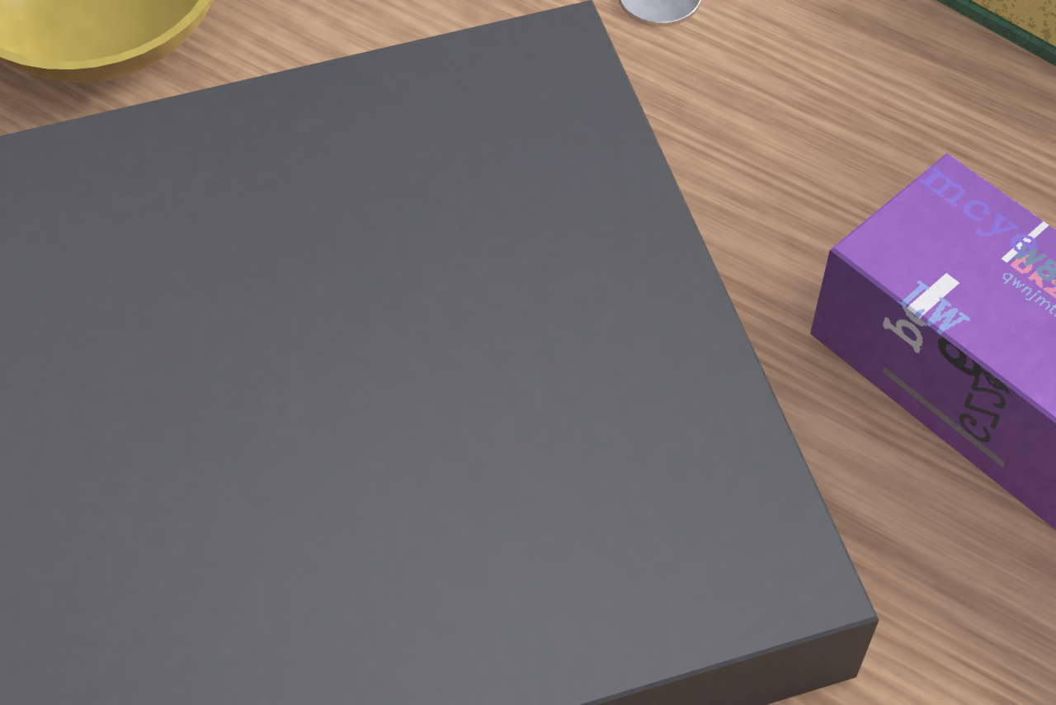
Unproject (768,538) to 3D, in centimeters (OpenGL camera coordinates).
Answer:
(5.4, -4.2, -37.1)

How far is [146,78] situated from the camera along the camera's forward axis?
49.6cm

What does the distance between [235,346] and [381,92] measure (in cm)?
8.8

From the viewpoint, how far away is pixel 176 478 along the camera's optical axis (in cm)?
38.1

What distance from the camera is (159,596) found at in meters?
0.36

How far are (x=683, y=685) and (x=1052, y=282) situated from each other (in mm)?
137

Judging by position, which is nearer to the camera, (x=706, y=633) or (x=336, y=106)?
(x=706, y=633)

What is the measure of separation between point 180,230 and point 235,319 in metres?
0.03

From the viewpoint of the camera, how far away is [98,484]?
0.38m

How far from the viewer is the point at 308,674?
35.4 cm

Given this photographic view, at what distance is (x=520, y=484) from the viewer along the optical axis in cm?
37.9

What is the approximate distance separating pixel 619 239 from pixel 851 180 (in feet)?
0.29

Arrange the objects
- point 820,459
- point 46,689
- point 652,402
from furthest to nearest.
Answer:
point 820,459, point 652,402, point 46,689

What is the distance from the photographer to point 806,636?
1.173 feet

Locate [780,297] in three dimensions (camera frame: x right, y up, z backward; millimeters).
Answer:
(69, 15, -449)

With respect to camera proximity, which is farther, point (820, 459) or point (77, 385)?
point (820, 459)

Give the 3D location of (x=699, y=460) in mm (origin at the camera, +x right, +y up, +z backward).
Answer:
(40, -25, -382)

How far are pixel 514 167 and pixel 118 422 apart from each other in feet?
0.40

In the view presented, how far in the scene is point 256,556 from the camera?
0.37 m

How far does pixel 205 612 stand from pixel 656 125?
0.20 m

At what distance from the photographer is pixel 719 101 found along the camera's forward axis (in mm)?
488

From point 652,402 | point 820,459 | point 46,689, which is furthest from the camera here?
point 820,459

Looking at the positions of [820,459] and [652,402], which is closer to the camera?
[652,402]
